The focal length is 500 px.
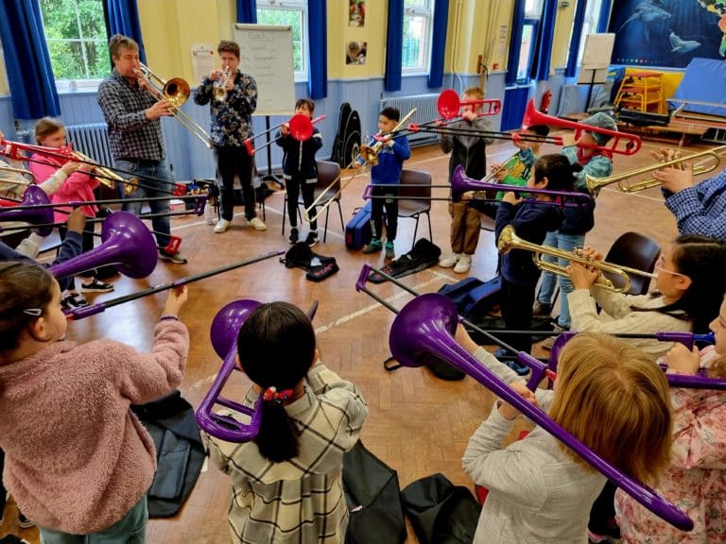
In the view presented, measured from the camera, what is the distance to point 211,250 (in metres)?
5.04

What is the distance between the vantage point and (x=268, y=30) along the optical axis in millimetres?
6156

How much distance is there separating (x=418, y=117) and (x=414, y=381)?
24.6 feet

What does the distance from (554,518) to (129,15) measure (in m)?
6.47

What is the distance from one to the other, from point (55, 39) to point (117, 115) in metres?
2.65

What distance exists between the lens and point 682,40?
11.6 metres

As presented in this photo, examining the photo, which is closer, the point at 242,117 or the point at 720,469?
the point at 720,469

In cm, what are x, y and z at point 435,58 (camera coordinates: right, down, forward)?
(139, -412, 955)

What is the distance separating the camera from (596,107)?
1287 cm

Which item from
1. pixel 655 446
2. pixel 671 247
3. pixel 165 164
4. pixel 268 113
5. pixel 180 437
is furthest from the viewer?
pixel 268 113

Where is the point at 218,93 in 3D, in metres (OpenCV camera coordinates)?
(-1.44, -1.78, 4.94)

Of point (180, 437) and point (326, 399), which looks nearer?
point (326, 399)

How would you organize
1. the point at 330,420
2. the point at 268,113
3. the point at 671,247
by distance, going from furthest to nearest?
the point at 268,113, the point at 671,247, the point at 330,420

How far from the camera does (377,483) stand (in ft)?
7.98

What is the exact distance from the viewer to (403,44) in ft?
30.2

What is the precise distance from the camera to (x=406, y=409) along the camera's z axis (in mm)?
2996

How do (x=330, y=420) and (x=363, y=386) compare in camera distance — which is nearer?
(x=330, y=420)

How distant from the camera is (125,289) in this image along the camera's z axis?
4.24 metres

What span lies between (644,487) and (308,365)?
0.83 m

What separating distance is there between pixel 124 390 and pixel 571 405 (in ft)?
3.85

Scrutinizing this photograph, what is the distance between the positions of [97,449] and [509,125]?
1175 cm

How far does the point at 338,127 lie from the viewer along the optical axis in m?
7.98

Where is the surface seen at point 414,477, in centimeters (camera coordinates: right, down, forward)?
(26, 105, 253)
